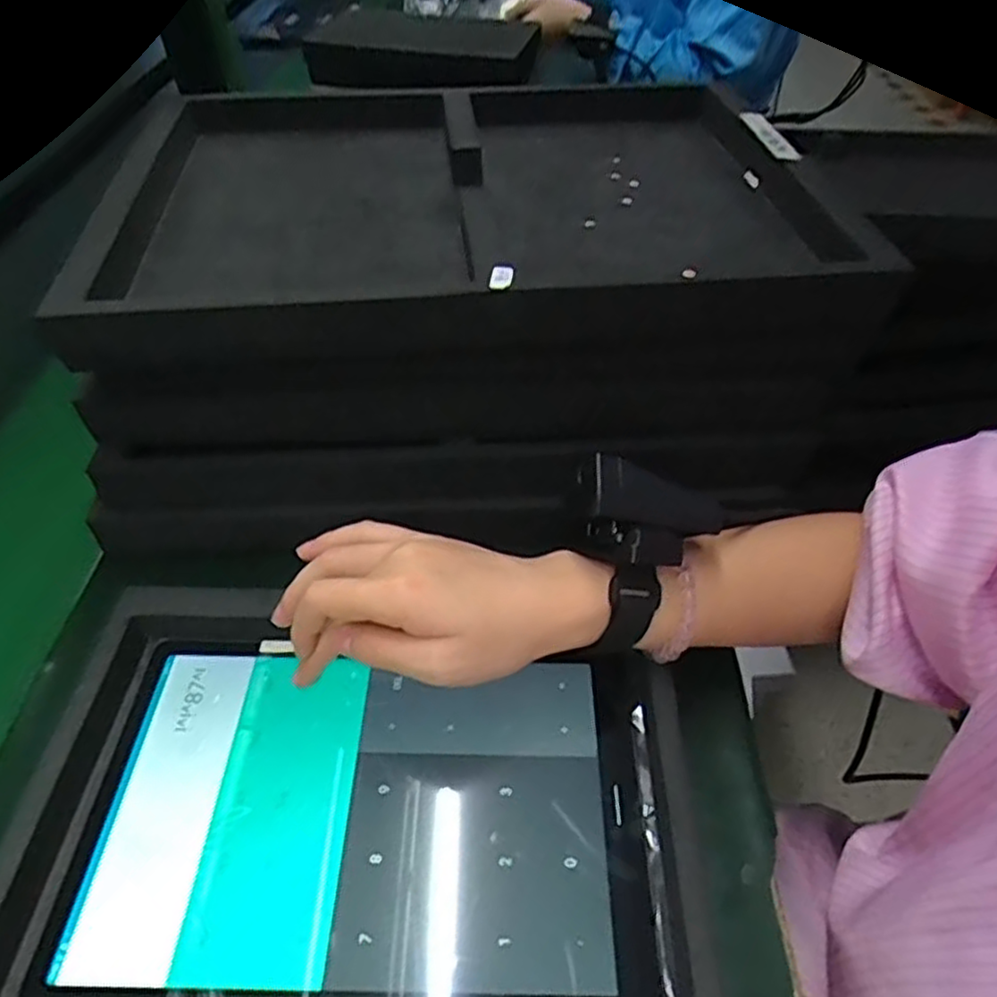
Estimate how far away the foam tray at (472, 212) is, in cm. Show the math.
Edge pixels: (44, 295), (911, 273)
True size: about 55.4 cm
Size in the image = sqrt((911 - 44)^2 + (295 - 273)^2) = 867 px
Focal length: about 710 px
Distance from the camera = focal length * true size / size in the image = 710 * 55.4 / 867 = 45.4 cm
